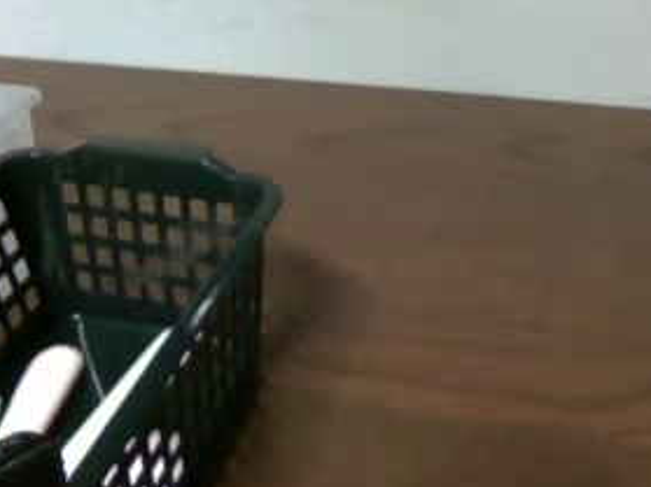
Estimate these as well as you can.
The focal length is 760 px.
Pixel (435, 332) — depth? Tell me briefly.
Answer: Maybe 36.5 cm.
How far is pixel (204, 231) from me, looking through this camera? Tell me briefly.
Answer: Roughly 33.6 cm from the viewpoint.
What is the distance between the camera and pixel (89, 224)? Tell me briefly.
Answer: 35.2 cm.
